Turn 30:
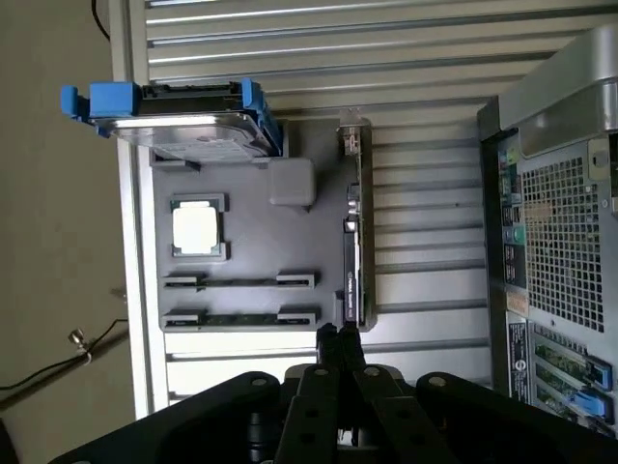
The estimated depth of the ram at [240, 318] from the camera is 36.9 cm.
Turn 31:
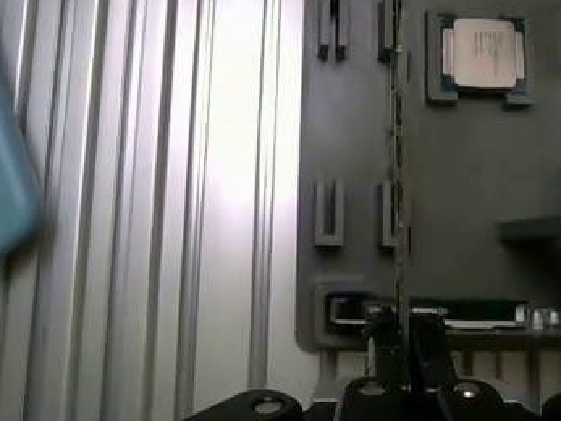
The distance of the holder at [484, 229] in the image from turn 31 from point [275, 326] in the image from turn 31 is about 13.2 cm.
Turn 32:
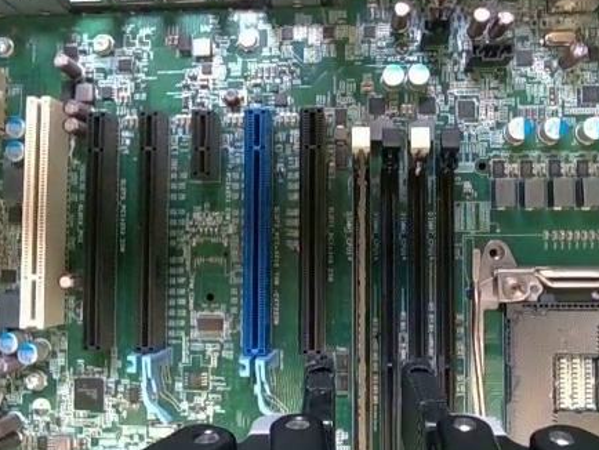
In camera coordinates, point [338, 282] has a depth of 20.1 cm.
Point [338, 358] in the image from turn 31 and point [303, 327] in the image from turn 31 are 2.7 cm apart.
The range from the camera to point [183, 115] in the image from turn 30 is 22.8 cm.
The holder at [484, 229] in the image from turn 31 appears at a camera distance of 36.4 cm.
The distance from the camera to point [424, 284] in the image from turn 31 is 36.0 cm.
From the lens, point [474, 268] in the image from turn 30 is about 36.9 cm away.
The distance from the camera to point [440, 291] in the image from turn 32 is 19.5 cm.
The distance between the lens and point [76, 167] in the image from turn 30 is 121.5 cm.
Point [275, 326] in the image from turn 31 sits 36.6 cm from the camera.
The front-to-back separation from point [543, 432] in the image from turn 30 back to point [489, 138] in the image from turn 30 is 26.4 cm.
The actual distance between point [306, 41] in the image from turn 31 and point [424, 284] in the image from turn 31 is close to 15.8 cm.
